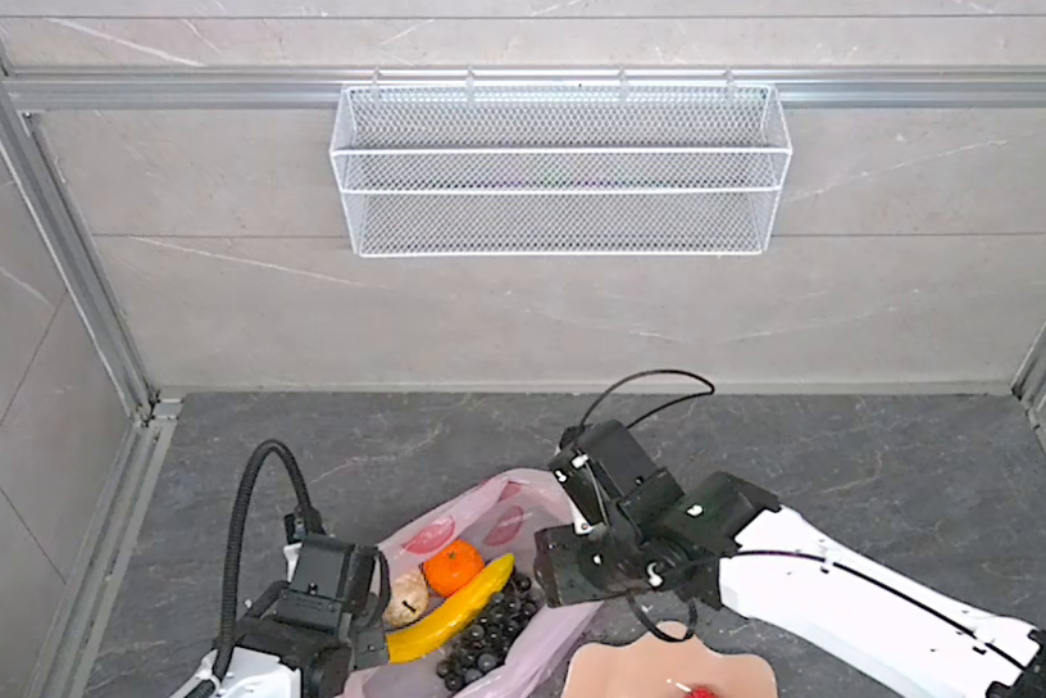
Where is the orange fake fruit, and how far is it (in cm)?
(451, 566), 100.1 cm
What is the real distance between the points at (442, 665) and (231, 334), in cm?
54.3
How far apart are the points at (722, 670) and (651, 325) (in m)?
0.458
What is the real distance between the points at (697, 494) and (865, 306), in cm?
64.6
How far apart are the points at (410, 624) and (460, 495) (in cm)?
14.8
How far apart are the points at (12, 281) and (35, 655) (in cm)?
40.9
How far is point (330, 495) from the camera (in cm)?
113.1
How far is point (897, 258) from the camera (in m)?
1.106
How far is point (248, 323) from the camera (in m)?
1.181
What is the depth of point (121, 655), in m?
0.993
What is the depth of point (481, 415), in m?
1.214
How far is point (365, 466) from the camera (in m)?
1.157
